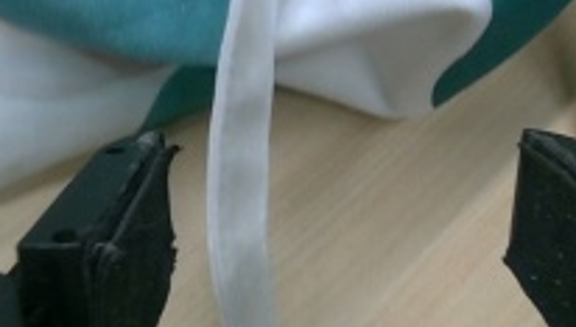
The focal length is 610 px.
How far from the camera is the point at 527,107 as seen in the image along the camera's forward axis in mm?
212

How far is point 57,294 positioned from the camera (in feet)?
0.233

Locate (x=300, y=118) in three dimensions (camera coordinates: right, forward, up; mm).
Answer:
(4, 200, 15)

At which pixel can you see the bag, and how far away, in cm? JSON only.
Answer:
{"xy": [127, 4], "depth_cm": 14.4}

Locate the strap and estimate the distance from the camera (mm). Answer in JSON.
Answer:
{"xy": [244, 213], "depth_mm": 148}

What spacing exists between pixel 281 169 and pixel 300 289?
38 mm

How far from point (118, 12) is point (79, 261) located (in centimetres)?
9.0

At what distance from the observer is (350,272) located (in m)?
0.177

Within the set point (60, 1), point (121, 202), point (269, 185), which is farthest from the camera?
point (269, 185)

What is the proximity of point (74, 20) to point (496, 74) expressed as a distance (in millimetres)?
146

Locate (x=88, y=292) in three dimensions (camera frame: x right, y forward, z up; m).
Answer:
(-0.023, 0.071, -0.015)

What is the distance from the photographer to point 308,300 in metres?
0.172

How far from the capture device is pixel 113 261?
7.4 cm

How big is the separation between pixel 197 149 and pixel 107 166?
103 mm

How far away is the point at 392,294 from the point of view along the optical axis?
176mm

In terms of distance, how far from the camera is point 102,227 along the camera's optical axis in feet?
0.247

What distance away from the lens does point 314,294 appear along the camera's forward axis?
0.173 m

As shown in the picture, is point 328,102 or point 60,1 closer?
point 60,1

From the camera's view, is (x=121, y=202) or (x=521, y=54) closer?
(x=121, y=202)
